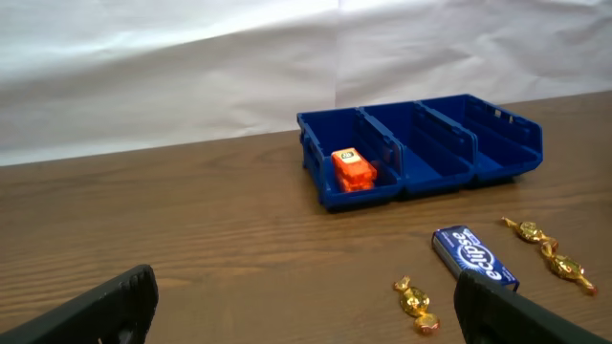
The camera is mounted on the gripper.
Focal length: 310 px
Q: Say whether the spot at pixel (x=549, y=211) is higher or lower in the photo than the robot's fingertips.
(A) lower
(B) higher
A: B
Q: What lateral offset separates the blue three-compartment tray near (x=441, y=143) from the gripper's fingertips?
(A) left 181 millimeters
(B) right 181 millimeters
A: B
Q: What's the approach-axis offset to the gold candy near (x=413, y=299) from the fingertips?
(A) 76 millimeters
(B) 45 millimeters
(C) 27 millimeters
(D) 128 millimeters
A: D
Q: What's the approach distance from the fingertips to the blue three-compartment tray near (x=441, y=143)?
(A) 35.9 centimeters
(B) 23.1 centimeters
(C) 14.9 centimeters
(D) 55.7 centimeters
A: A
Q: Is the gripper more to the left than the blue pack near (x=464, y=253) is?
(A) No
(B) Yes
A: B
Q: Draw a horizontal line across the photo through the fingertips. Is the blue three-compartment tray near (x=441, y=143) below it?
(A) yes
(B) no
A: B
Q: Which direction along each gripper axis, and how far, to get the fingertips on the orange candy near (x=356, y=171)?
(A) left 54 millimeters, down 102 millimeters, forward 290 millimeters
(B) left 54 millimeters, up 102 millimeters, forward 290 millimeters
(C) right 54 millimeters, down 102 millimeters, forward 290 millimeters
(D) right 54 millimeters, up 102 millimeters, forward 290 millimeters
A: C
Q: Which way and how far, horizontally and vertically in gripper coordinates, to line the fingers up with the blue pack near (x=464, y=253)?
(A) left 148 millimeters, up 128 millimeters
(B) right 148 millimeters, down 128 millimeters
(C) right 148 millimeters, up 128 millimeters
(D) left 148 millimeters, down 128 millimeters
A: B
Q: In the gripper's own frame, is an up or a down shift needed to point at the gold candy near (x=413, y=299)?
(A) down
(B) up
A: A
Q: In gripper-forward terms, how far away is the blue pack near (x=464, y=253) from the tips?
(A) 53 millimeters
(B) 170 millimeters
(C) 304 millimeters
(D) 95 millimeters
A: B
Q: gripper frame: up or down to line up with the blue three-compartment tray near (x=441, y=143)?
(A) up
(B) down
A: B
